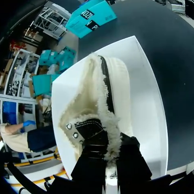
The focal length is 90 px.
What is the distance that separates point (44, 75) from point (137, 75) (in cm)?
161.1

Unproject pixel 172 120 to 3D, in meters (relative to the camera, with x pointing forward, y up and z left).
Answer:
(0.166, -0.068, -0.210)

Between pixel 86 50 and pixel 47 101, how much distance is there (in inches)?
53.12

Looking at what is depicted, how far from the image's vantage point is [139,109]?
0.230 m

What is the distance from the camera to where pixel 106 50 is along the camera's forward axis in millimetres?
163

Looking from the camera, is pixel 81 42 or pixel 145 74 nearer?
pixel 145 74

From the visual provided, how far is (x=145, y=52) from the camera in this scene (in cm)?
23.9

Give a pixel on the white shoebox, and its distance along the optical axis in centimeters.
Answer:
(150, 121), 20.4 centimeters

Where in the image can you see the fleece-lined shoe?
(110,93)

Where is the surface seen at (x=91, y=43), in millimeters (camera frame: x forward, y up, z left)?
(417, 302, 42)

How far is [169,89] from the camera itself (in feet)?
0.596

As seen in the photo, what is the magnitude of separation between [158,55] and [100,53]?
207 mm

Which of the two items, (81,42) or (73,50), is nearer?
(81,42)

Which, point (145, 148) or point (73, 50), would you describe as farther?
point (73, 50)

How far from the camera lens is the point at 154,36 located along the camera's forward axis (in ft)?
0.723

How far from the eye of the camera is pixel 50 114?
1.330 meters

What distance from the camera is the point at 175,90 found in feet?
0.556

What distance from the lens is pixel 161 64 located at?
0.204 metres

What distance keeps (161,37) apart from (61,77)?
1.311 feet
